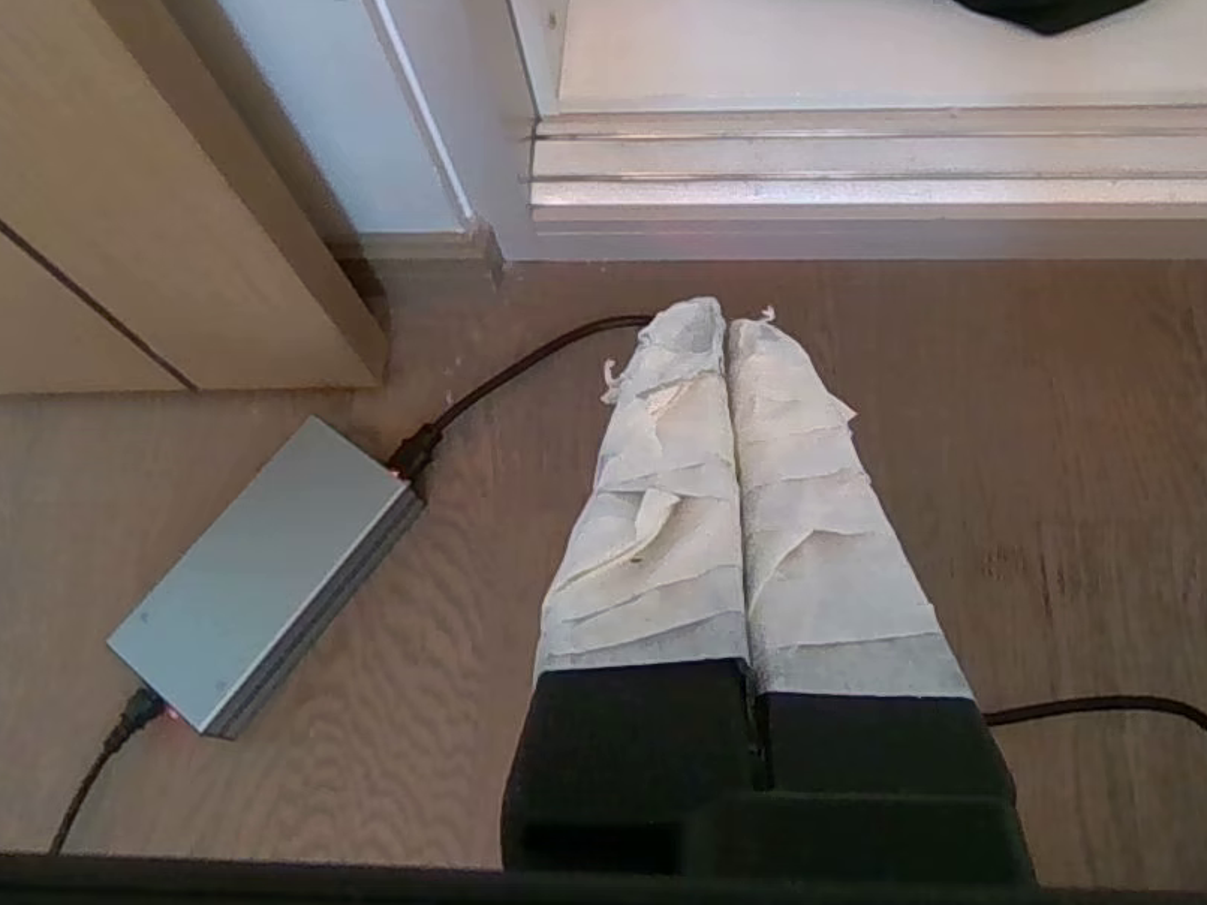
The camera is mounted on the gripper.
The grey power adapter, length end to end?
20.5cm.
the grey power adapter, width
10.7cm.
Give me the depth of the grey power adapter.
64.8cm.
